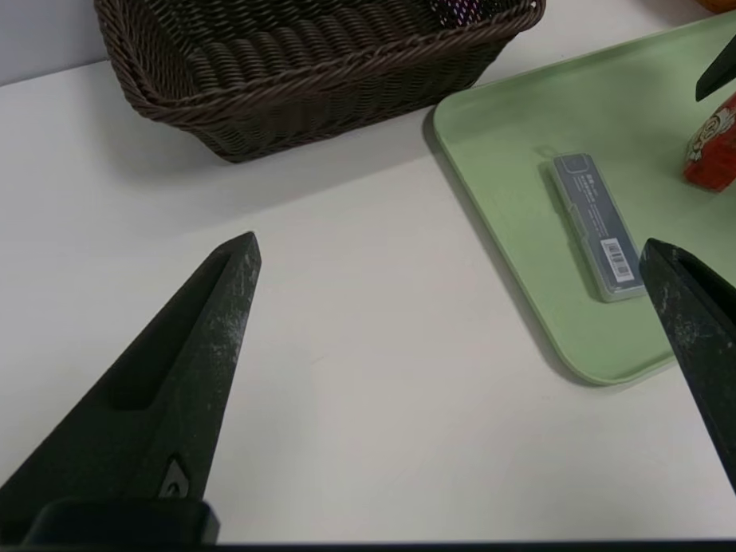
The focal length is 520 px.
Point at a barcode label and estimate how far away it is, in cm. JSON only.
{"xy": [613, 250], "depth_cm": 36.8}
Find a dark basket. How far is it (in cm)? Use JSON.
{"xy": [265, 62], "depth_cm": 45.1}
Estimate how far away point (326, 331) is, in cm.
35.4
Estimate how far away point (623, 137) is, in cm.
43.4
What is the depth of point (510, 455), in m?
0.319
